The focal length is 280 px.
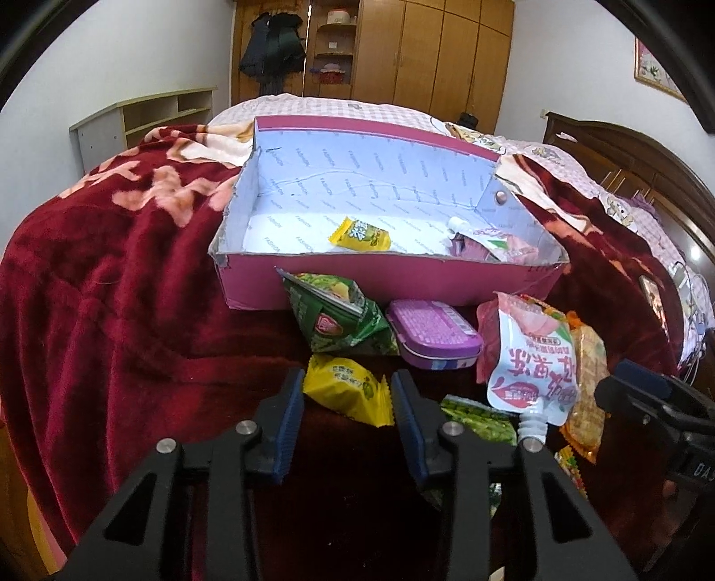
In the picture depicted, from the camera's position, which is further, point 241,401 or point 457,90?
point 457,90

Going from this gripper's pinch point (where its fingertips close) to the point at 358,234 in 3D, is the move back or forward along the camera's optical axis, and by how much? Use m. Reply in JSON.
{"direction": "forward", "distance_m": 0.076}

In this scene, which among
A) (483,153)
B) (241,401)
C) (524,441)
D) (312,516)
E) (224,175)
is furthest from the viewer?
(224,175)

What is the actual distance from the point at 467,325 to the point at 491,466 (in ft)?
0.326

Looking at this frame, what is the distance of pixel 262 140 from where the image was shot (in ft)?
0.722

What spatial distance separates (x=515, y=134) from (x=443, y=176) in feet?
8.910

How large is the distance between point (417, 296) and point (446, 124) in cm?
94.5

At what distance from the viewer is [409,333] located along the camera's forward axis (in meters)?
0.140

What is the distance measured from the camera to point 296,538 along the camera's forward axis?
8.1cm

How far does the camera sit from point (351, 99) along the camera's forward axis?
83.98 inches

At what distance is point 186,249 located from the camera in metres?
0.190

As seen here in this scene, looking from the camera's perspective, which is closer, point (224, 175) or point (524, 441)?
point (524, 441)

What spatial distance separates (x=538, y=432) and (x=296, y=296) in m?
0.142

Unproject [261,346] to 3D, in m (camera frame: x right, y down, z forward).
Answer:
(-0.046, 0.022, 0.143)

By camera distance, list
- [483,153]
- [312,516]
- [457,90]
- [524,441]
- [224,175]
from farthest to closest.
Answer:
[457,90], [224,175], [483,153], [312,516], [524,441]

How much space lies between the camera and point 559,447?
0.368 ft

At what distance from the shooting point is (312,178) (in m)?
0.265

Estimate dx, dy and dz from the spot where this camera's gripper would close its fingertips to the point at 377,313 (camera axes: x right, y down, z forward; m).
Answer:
(0.016, -0.031, 0.010)

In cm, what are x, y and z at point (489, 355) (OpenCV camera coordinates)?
(7.4, 2.6, 12.5)

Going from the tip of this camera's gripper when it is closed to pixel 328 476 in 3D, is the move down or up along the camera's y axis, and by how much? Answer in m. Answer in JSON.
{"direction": "down", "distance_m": 0.037}

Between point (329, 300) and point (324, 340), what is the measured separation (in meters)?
0.019

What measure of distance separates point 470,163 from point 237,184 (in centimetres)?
24.8

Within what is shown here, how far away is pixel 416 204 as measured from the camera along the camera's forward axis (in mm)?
296

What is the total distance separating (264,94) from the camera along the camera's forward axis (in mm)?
2337

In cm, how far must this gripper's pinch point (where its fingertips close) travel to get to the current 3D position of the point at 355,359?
1.2

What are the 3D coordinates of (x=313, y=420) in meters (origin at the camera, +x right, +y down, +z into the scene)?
(-0.014, 0.050, 0.113)

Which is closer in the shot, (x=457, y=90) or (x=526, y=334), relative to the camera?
(x=526, y=334)
